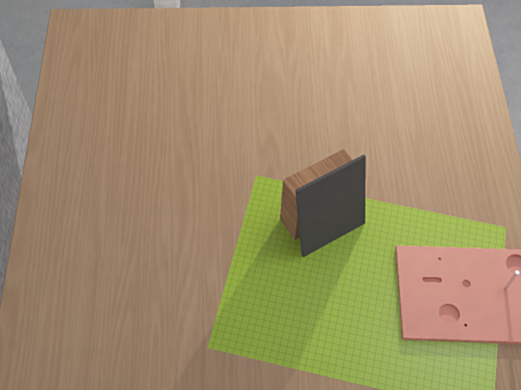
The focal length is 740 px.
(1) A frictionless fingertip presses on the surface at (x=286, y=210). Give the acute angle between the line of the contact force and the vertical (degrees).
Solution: 90
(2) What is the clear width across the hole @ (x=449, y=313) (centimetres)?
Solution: 2.6
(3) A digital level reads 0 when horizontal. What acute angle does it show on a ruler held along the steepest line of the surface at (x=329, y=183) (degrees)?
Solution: 77
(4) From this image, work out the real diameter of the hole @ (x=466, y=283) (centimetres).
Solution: 1.0
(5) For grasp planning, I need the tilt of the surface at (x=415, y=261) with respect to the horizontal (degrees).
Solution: 0
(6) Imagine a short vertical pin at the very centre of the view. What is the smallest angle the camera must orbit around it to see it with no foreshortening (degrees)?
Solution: 59
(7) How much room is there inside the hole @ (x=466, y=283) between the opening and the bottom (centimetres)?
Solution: 0.4
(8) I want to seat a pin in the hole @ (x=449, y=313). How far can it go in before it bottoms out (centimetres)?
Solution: 0.6
